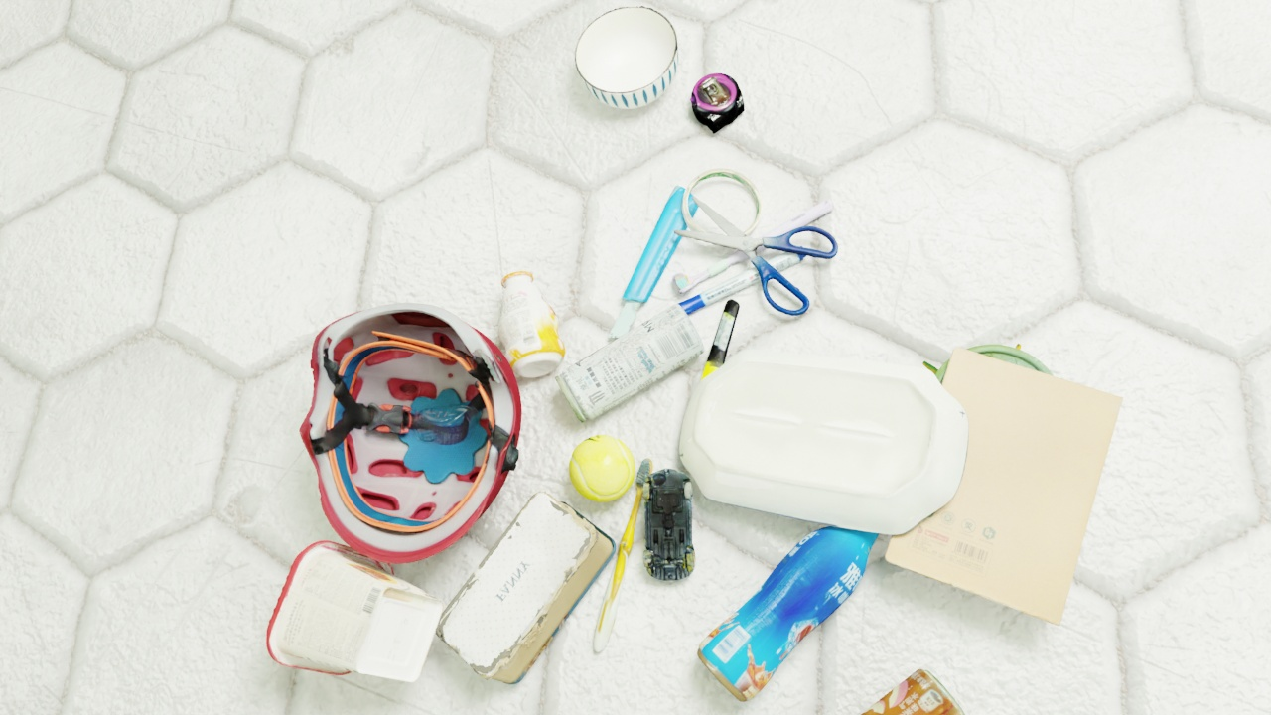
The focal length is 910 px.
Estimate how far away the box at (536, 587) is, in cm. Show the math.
Edge pixels: (583, 515), (468, 665)
Real span ≈ 17.8 cm
Span in pixels = √((583 - 468)² + (665 - 515)²) = 189 px
Depth = focal length · real span / span in pixels = 910 · 17.8 / 189 = 85.7 cm
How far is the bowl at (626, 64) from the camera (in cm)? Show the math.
Edge pixels: (574, 57), (678, 57)
Real span ≈ 11.8 cm
Span in pixels = 678 - 574 = 104 px
Depth = focal length · real span / span in pixels = 910 · 11.8 / 104 = 103.2 cm
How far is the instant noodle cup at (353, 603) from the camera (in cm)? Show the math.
Edge pixels: (280, 592), (430, 649)
Real span ≈ 14.7 cm
Span in pixels = √((430 - 280)² + (649 - 592)²) = 160 px
Depth = focal length · real span / span in pixels = 910 · 14.7 / 160 = 83.6 cm
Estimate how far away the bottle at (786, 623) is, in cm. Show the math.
Edge pixels: (872, 533), (726, 688)
Real span ≈ 19.1 cm
Span in pixels = √((872 - 726)² + (688 - 533)²) = 213 px
Depth = focal length · real span / span in pixels = 910 · 19.1 / 213 = 81.6 cm
